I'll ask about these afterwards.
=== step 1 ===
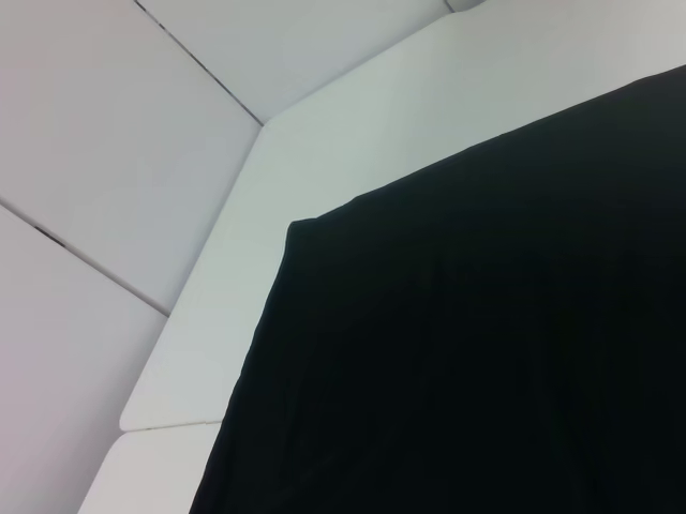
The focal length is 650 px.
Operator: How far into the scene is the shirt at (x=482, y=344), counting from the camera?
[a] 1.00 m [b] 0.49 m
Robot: b
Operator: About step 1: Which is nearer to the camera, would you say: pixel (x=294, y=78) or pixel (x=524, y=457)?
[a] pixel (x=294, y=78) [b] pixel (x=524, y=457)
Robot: b
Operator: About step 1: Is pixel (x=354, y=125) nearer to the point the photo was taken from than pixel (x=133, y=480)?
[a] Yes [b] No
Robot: b
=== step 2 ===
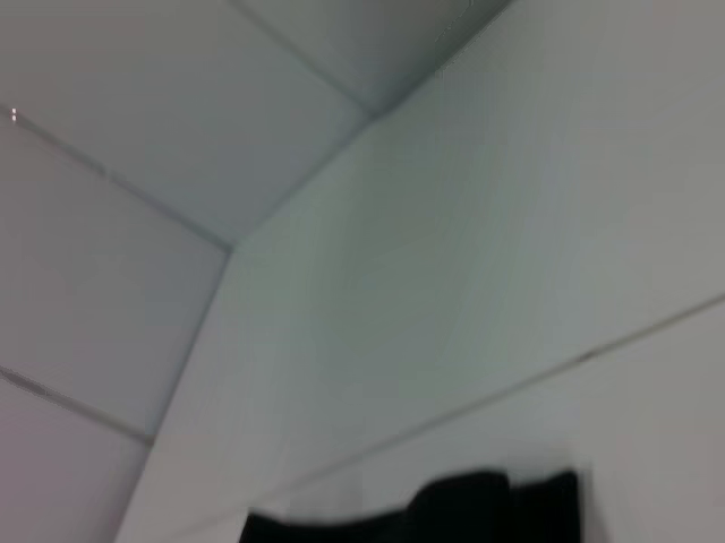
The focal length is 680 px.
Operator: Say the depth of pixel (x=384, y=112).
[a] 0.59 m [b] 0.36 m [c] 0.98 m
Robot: c
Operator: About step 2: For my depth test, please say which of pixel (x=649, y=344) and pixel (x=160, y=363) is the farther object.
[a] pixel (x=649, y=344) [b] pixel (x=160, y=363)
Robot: b
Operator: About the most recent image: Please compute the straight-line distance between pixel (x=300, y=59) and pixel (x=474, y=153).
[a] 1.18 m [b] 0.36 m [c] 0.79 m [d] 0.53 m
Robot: b
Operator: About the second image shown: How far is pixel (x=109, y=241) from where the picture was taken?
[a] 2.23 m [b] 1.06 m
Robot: b
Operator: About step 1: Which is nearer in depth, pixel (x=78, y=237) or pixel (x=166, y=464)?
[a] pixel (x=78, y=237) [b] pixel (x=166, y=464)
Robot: b
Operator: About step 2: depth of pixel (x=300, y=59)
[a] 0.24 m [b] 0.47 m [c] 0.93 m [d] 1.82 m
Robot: c
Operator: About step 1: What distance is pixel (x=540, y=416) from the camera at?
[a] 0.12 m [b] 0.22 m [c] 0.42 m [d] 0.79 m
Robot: c
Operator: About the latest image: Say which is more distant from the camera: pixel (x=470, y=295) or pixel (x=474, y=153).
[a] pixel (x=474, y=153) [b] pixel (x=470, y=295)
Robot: a
